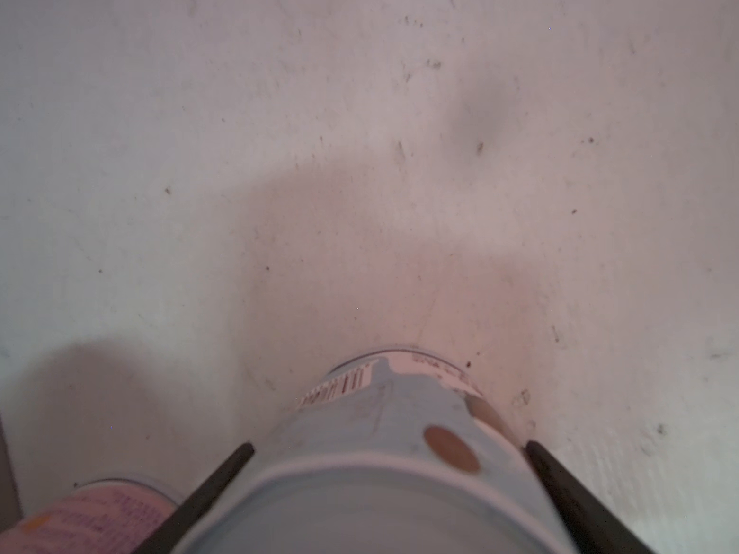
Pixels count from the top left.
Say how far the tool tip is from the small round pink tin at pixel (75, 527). The Euclidean distance from the gripper fingertips to the small round pink tin at pixel (75, 527) is 9.0 centimeters.
